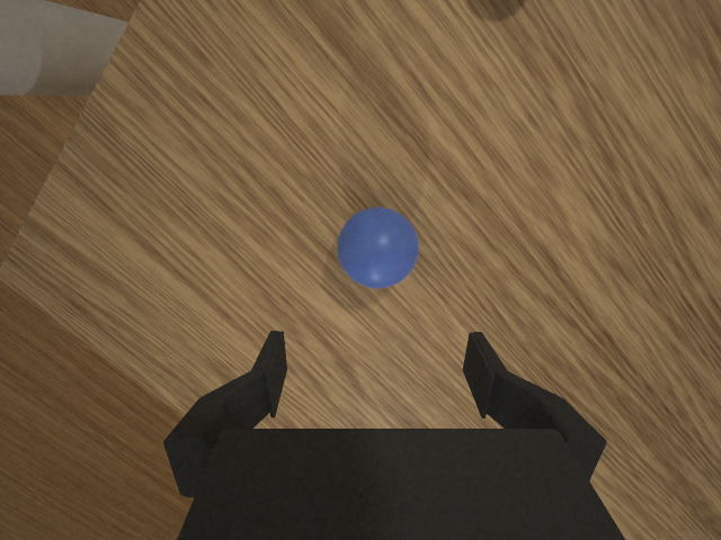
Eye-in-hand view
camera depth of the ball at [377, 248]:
257 millimetres.
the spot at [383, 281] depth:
271 millimetres.
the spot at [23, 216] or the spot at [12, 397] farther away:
The spot at [12, 397].
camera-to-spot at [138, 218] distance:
351 millimetres.
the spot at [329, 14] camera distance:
252 millimetres.
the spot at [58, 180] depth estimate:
346 millimetres.
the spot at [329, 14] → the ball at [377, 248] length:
172 millimetres.
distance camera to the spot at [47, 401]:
1531 millimetres.
